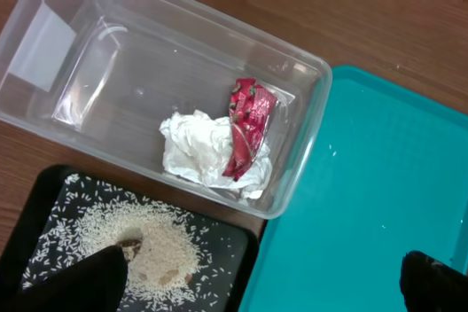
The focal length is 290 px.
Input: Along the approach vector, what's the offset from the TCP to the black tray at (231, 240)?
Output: That'd be 22.9 centimeters.
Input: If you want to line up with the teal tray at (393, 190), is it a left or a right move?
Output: Easy: right.
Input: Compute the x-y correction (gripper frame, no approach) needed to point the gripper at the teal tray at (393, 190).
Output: It's 18.9 centimeters to the right and 15.4 centimeters down.
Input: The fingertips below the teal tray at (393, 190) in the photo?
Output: Yes.
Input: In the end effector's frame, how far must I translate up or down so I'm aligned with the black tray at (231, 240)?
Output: It's 19.4 centimeters down in the gripper's frame.
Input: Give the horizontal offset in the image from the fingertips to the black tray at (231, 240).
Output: It's 4.4 centimeters to the left.
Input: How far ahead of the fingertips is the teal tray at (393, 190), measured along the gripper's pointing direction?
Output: About 29.2 centimeters along the axis.
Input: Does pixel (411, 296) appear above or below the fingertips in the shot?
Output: In the shot, pixel (411, 296) is below the fingertips.
